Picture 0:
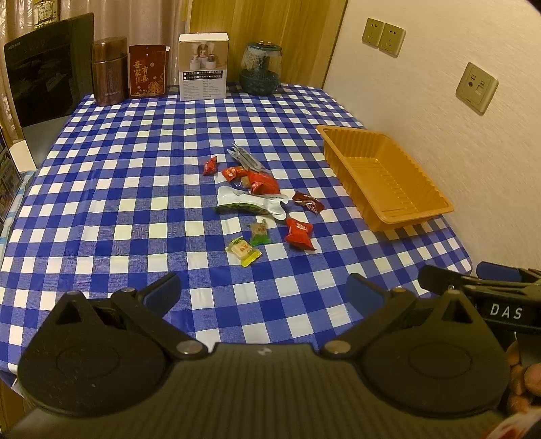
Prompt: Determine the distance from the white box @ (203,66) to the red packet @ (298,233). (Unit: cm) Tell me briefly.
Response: I get 53.5 cm.

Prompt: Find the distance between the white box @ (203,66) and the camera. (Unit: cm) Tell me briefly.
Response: It's about 59.0 cm away.

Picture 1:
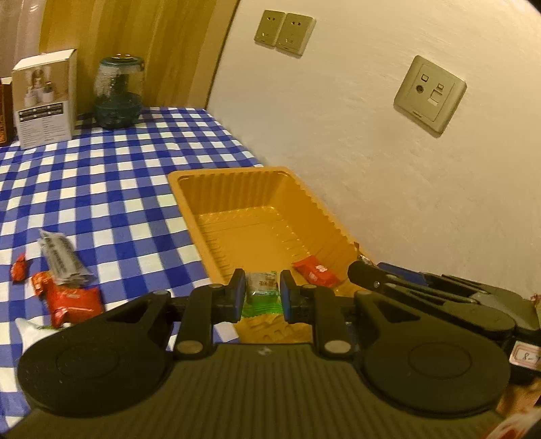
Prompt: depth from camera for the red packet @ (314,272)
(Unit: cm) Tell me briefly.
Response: 32.8 cm or so.

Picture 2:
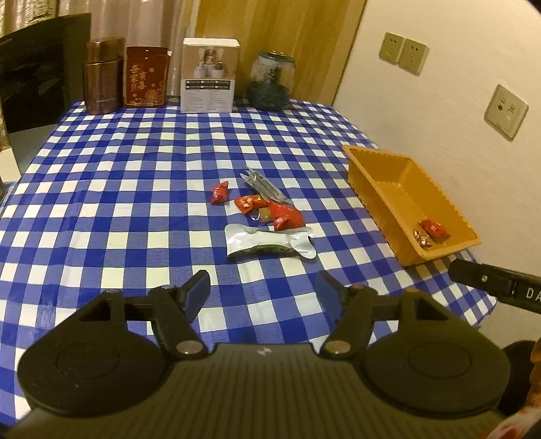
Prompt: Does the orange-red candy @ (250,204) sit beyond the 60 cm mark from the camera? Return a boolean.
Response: False

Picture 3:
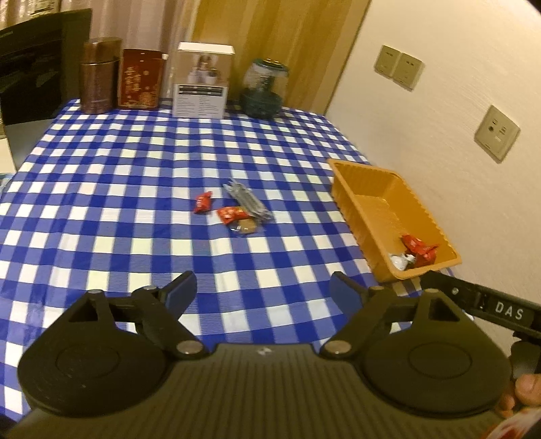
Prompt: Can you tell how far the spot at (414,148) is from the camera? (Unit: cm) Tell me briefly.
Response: It's roughly 53.2 cm from the lens.

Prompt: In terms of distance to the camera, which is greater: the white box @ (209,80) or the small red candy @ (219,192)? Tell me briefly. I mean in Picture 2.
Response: I'd go with the white box.

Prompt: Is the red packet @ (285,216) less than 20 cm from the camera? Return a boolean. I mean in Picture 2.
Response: False

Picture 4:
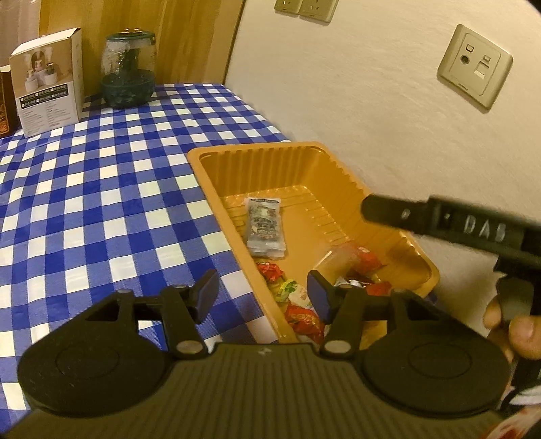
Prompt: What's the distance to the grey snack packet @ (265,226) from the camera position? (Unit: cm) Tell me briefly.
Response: Looks like 29.0 cm.

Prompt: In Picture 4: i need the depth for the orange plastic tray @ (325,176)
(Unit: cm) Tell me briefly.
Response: 37.1 cm.

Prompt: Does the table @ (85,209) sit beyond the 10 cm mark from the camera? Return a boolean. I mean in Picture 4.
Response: True

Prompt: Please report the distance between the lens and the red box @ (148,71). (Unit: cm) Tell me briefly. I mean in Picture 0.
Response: Depth: 57.8 cm.

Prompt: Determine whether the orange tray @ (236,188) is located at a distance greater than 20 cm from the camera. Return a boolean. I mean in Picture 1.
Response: True

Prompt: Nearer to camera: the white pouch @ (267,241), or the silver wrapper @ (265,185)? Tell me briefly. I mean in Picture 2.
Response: The white pouch.

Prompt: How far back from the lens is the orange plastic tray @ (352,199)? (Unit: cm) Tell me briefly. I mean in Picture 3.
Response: 39.8 cm, roughly.

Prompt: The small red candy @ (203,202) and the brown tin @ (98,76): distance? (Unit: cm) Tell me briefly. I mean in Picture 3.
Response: Roughly 45.3 cm.

